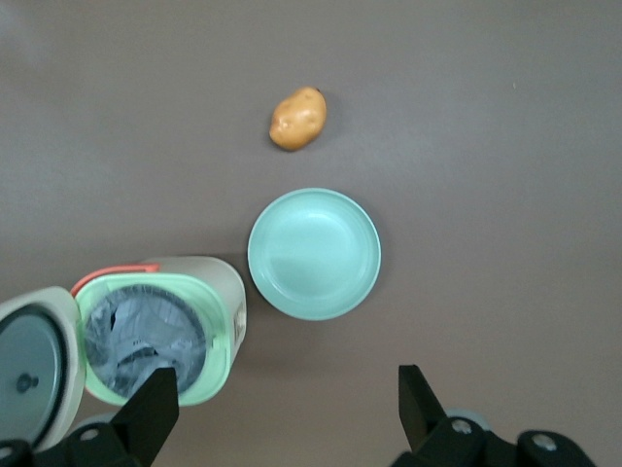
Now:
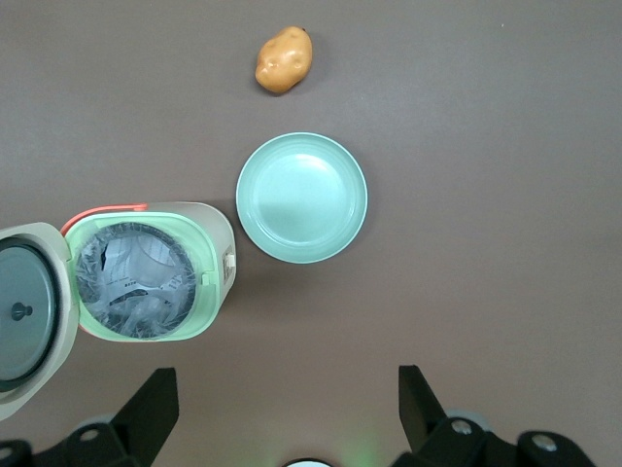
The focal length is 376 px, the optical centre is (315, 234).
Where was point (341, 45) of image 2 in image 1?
[354, 103]
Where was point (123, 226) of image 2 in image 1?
[135, 288]
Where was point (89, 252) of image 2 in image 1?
[99, 315]
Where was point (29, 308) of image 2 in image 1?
[35, 378]
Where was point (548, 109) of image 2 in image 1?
[562, 165]
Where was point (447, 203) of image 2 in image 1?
[462, 259]
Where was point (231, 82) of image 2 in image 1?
[246, 138]
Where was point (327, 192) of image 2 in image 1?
[339, 246]
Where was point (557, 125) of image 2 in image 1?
[572, 181]
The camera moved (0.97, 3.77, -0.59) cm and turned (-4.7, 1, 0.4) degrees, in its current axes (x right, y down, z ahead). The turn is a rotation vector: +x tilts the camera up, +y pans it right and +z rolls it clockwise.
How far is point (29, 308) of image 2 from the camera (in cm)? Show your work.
Same point in image 1: (35, 378)
Lens distortion: small
With the camera's turn undone = (35, 378) rotated by (4.7, -1, -0.4) degrees = (34, 347)
Parallax in y = 347 - 308 = 39 px
Pixels from centre = 347 - 234 = 113 px
Depth = (focal length · move down - pixels from centre · move ahead) / parallax = (376 · 3.77 - 113 · (-0.59)) / 39 = (1417.52 - (-66.67)) / 39 = 1484.19 / 39 = 38.1 cm
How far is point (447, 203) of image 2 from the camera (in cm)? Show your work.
Same point in image 1: (462, 259)
Lens distortion: small
With the camera's turn undone = (462, 259) rotated by (4.7, -1, -0.4) degrees = (454, 227)
Parallax in y = 227 - 203 = 24 px
Pixels from centre = 227 - 234 = -7 px
Depth = (focal length · move down - pixels from centre · move ahead) / parallax = (376 · 3.77 - (-7) · (-0.59)) / 24 = (1417.52 - 4.13) / 24 = 1413.39 / 24 = 58.9 cm
